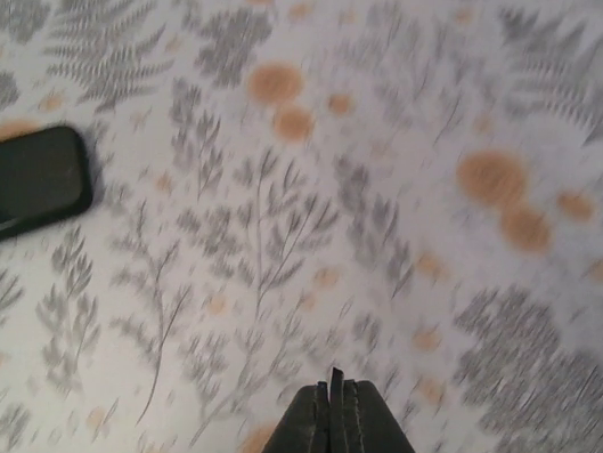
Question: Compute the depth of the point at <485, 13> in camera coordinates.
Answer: 39.1 centimetres.

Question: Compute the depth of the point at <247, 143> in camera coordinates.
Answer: 35.0 centimetres.

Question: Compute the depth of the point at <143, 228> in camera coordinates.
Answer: 32.6 centimetres.

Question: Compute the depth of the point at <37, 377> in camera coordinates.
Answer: 28.8 centimetres.

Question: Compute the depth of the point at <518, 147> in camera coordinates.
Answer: 33.1 centimetres.

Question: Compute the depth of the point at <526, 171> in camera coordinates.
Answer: 32.2 centimetres.

